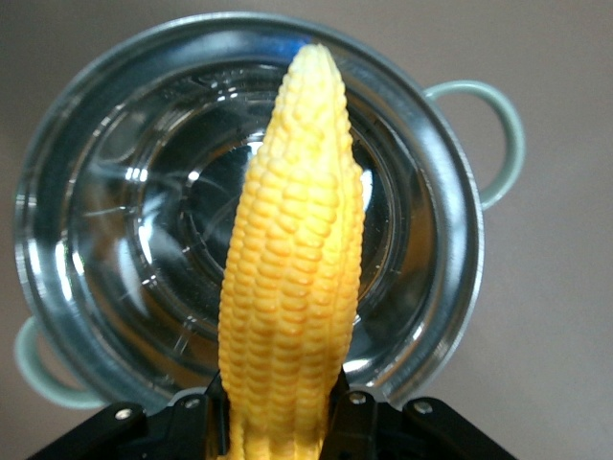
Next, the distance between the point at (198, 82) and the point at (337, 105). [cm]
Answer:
approx 12.0 cm
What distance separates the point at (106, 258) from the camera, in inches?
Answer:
Estimated at 7.6 in.
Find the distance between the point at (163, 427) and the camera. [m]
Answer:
Close to 0.108 m.
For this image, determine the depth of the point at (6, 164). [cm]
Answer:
It's roughly 30.0 cm from the lens.
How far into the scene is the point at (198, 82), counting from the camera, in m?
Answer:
Close to 0.197 m.
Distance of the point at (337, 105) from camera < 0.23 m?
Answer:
yes
